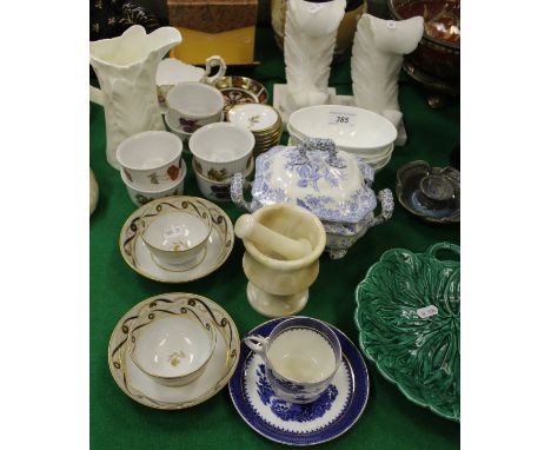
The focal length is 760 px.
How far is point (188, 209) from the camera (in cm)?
95.7
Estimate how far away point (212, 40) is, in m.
1.183
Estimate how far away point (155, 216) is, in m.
0.945
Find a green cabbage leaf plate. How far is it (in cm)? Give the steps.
Position in the image: (413, 325)
Edges: (402, 250), (432, 410)
Apparent size = sqrt((432 - 402)**2 + (410 - 250)**2) = 163 px
Real size ~ 18.8 cm
Depth = focal length * real size / apparent size = 760 * 18.8 / 163 = 87.7 cm
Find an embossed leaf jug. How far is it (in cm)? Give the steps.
Position in the image: (130, 81)
Edges: (113, 166), (140, 26)
Apparent size = sqrt((140 - 113)**2 + (166 - 26)**2) = 143 px
Real size ~ 18.6 cm
Depth = focal length * real size / apparent size = 760 * 18.6 / 143 = 98.9 cm
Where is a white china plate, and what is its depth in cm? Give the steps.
Position in the image: (186, 391)
Edges: (111, 374), (239, 343)
Apparent size = sqrt((239 - 111)**2 + (374 - 343)**2) = 132 px
Real size ~ 14.1 cm
Depth = focal length * real size / apparent size = 760 * 14.1 / 132 = 81.2 cm
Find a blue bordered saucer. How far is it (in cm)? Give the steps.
Position in the image: (297, 415)
Edges: (230, 395), (366, 399)
Apparent size = sqrt((366 - 230)**2 + (399 - 395)**2) = 136 px
Real size ~ 14.5 cm
Depth = focal length * real size / apparent size = 760 * 14.5 / 136 = 81.0 cm
